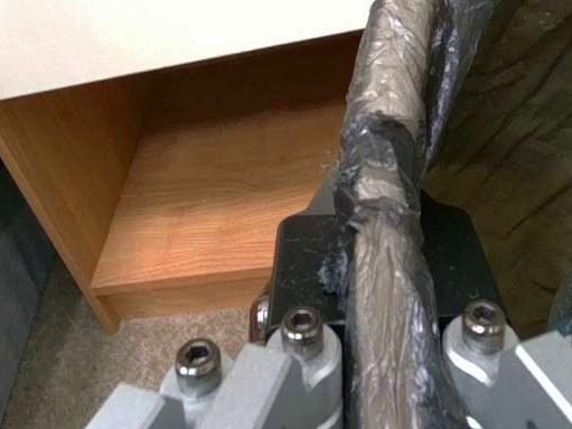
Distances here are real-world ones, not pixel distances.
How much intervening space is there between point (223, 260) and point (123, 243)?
0.452ft

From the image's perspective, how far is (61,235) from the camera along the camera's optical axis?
1.999 ft

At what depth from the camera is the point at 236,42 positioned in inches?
17.32

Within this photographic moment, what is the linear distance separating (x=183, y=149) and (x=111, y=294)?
16.4cm

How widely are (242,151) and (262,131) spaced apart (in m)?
0.03

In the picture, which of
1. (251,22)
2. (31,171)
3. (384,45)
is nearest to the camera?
(384,45)

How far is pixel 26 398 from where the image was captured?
2.189ft

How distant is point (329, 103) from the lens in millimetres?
698

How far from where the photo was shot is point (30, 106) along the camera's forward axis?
1.855 feet

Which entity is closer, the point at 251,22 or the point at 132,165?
the point at 251,22

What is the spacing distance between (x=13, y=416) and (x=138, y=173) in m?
0.25

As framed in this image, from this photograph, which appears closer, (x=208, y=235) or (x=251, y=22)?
(x=251, y=22)

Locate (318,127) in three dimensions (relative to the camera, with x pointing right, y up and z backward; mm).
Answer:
(42, 83, -680)

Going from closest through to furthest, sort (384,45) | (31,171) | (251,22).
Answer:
(384,45)
(251,22)
(31,171)

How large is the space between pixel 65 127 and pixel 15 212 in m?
0.14

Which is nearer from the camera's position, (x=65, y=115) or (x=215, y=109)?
(x=65, y=115)

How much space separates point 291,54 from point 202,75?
13.3 cm

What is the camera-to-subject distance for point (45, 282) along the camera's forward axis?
744 millimetres

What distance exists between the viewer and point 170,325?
659 millimetres

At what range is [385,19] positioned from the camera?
0.13m

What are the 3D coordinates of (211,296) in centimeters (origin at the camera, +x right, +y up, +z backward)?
(-8.3, -6.8, -63.6)

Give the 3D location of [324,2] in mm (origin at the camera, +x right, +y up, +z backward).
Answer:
(30, 123, -414)

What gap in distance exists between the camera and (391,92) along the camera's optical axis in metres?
0.12
